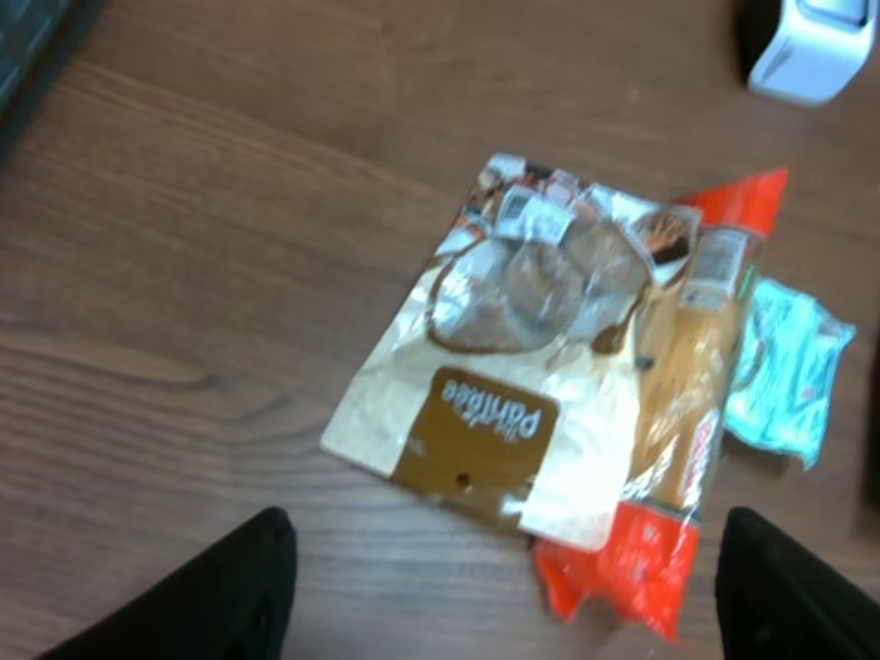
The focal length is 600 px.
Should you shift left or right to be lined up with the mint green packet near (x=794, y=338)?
right
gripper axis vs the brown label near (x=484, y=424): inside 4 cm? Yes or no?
no
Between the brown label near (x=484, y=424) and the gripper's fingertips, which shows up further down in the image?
the gripper's fingertips
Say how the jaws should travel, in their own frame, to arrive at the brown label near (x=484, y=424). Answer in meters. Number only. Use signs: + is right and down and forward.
[-0.006, 0.105, 0.183]
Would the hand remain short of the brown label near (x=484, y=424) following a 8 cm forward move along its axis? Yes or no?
yes
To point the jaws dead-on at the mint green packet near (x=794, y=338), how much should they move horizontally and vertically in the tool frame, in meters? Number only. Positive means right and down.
[0.198, 0.105]
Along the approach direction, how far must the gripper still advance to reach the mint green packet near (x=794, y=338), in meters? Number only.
0.282
